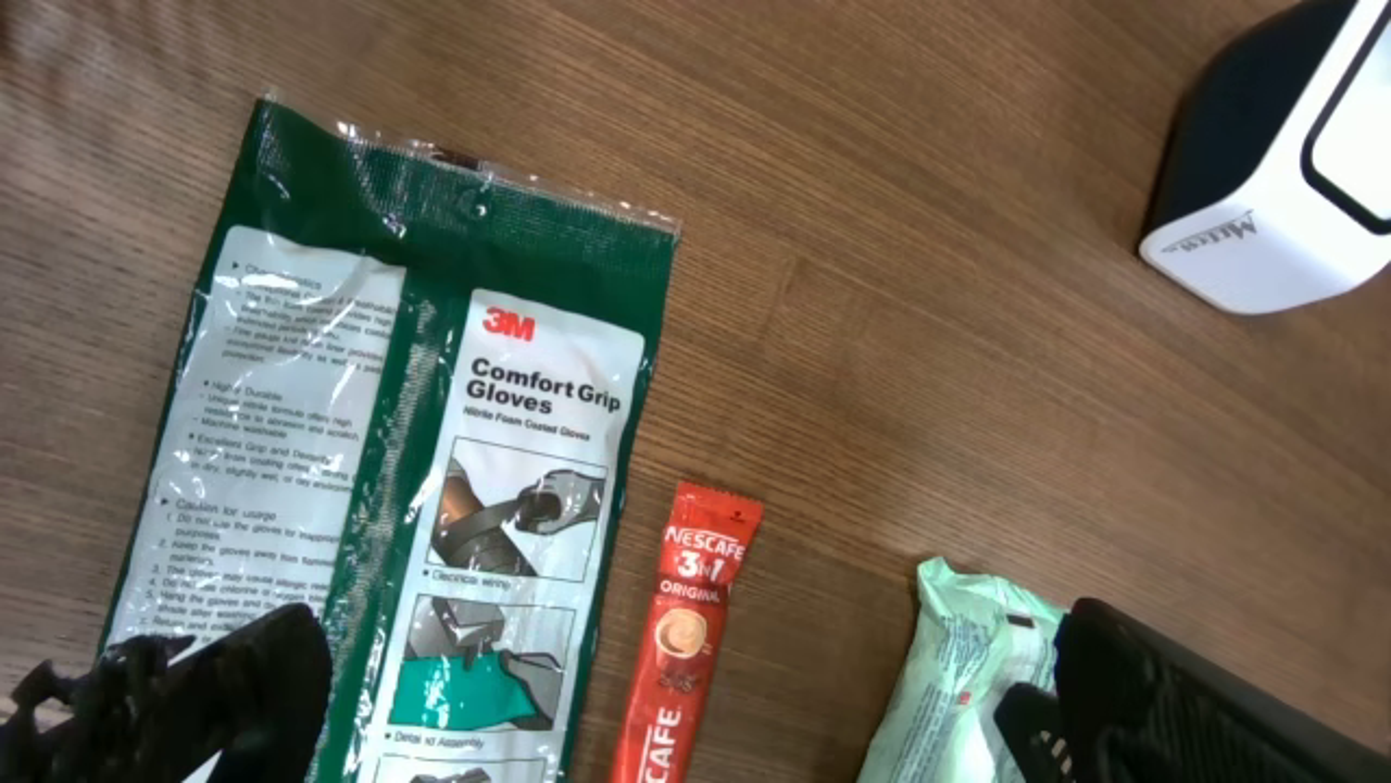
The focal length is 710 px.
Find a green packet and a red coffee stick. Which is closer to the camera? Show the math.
Green packet: at (418, 351), depth ≈ 21.2 cm
Red coffee stick: at (711, 523), depth ≈ 24.7 cm
Depths: 21.2 < 24.7
Closer to the camera: green packet
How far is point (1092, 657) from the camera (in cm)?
8.5
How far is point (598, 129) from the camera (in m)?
0.25
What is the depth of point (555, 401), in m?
0.23
